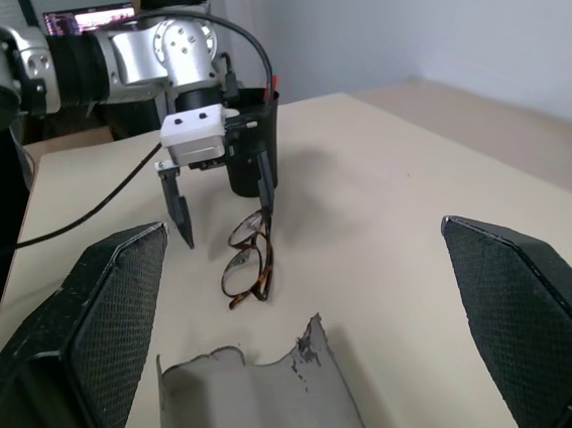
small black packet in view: false
